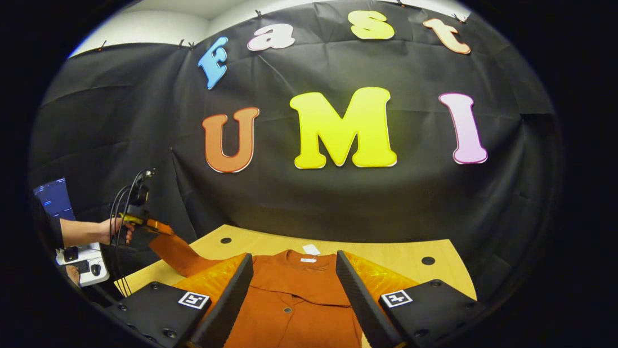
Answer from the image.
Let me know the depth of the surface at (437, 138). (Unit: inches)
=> 21.2
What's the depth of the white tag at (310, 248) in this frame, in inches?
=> 26.7
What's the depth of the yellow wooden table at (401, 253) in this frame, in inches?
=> 22.4
